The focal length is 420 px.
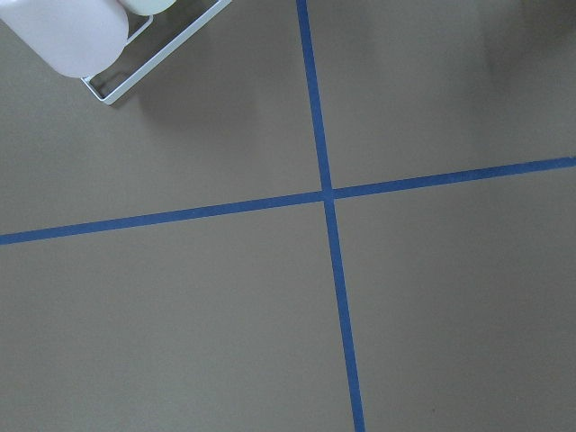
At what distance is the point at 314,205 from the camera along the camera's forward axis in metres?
0.41

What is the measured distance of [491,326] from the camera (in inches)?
15.75

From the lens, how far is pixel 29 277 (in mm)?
421

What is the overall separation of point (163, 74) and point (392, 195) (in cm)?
25.5

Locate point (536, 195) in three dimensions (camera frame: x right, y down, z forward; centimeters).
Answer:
(23.7, -2.2, 39.8)

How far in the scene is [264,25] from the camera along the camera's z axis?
41.0cm

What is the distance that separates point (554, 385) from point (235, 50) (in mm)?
446

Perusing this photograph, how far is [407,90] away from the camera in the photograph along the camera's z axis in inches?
15.90

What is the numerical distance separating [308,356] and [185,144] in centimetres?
24.1

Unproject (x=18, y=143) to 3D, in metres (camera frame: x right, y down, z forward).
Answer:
(-0.273, -0.076, 0.422)

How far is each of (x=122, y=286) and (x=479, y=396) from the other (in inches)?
14.28

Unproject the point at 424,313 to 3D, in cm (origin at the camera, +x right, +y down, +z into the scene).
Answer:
(13.1, 9.2, 40.3)

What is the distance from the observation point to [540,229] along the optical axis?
1.307ft

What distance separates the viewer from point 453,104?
1.319ft

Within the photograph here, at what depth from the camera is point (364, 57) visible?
40.6 cm

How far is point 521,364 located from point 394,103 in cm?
27.8

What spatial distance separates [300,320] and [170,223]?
15.9 centimetres

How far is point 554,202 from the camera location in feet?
1.30
